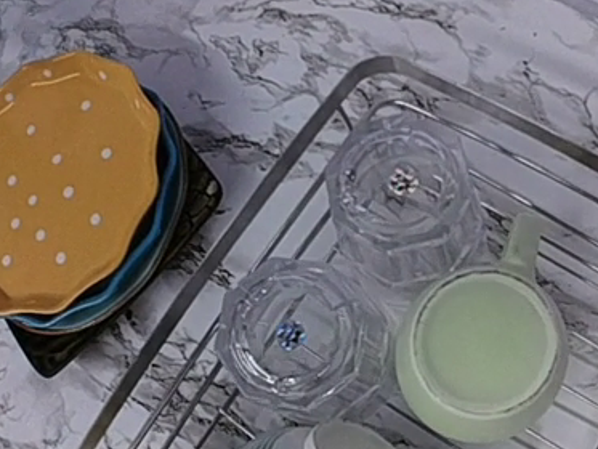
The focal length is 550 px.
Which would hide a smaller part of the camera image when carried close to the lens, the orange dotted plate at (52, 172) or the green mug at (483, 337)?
the green mug
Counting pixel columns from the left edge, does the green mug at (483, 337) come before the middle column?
no
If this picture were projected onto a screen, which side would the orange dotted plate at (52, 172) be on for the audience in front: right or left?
left
